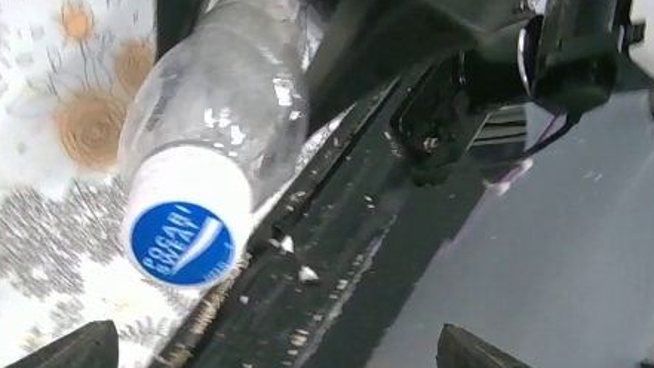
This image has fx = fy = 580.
(1) Please check if the white cap's width goes beyond 10 millimeters.
Solution: Yep
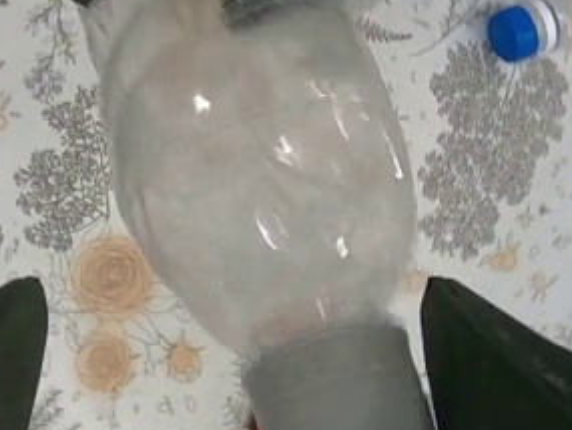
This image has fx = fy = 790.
(2) Please check if the blue cap @ (514, 35)'s width goes beyond 13 millimeters.
Solution: Yep
